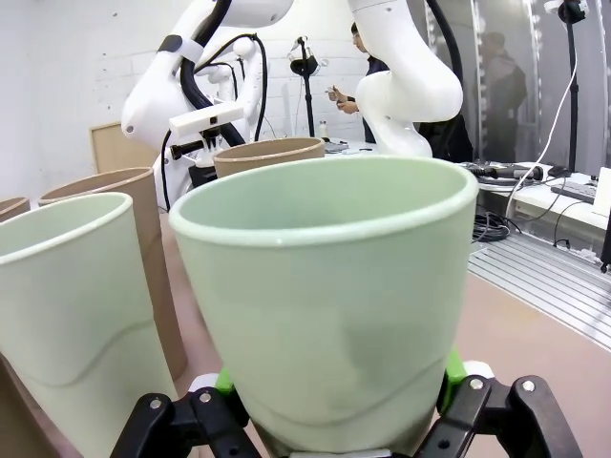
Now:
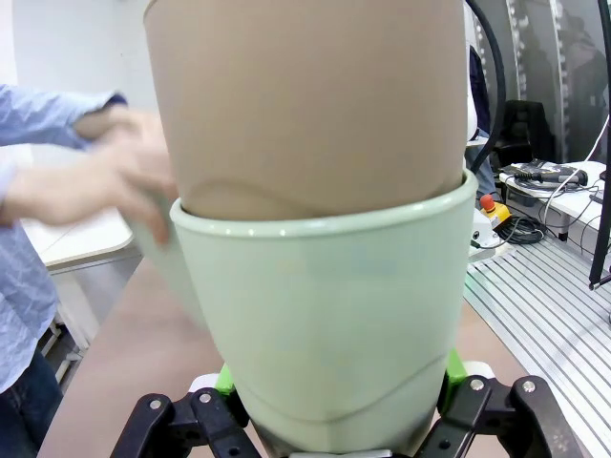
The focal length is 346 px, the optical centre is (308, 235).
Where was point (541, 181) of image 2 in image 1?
[496, 177]
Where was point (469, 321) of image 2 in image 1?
[527, 317]
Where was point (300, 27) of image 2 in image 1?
out of view
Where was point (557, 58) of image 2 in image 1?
[476, 73]
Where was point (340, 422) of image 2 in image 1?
moved
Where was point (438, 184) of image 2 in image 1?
moved
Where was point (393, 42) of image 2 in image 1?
out of view
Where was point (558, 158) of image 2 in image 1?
hidden
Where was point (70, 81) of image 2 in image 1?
out of view
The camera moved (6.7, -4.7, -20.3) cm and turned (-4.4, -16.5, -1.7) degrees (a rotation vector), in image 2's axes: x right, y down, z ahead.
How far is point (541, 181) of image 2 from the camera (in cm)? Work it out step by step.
In image 1: (496, 177)
Lens distortion: too large to triangulate
Depth by eye ≈ 93.1 cm
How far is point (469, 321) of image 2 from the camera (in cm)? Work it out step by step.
In image 1: (527, 317)
Lens distortion: too large to triangulate
Depth by eye ≈ 41.8 cm
